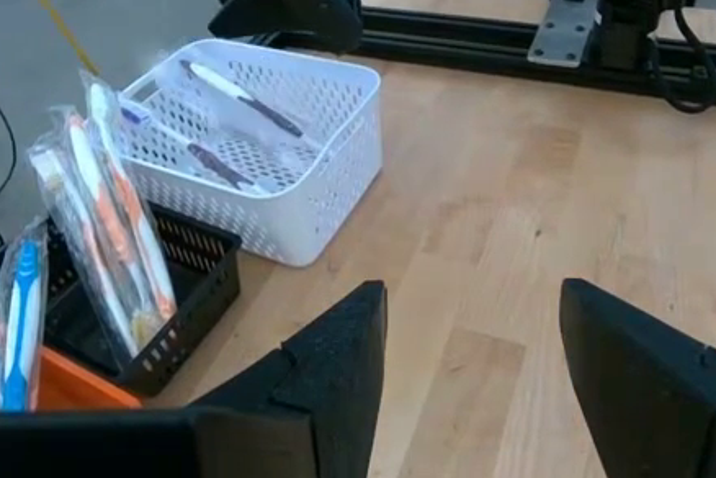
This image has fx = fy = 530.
If grasping right here misses the toothbrush @ column 48, row 164, should the retry be further to the left or right in the camera view?
=> Left.
If something struck the toothbrush @ column 48, row 164 on its right as seen in the photo, would the toothbrush @ column 48, row 164 move toward the middle or the edge of the frame?
=> The edge.
